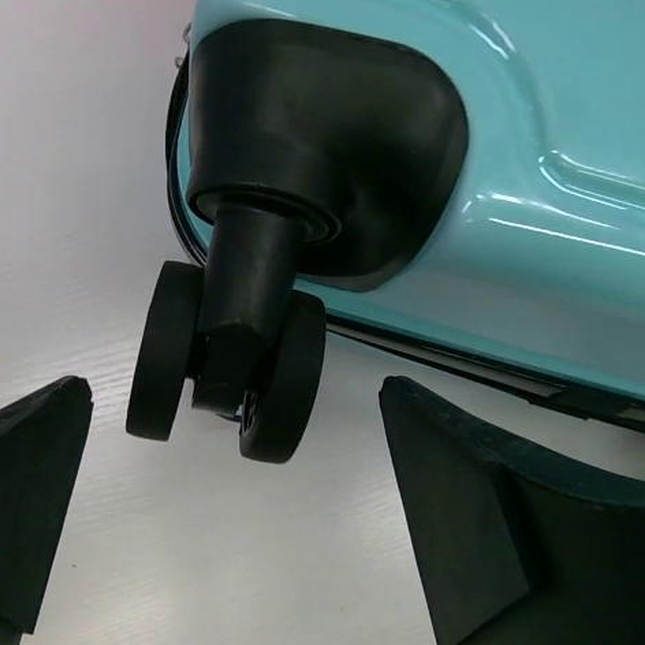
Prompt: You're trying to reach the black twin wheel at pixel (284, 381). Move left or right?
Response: Hmm, right.

